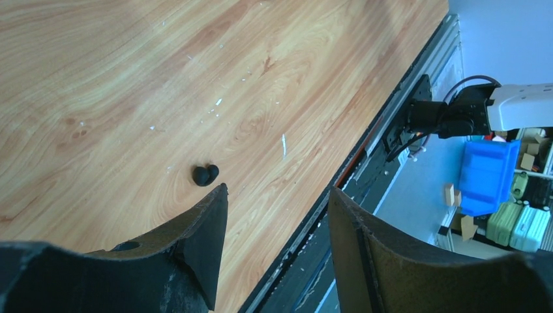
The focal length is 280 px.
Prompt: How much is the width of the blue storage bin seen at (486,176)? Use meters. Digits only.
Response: 0.172

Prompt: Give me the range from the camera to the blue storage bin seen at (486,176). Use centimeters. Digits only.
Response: 83.4

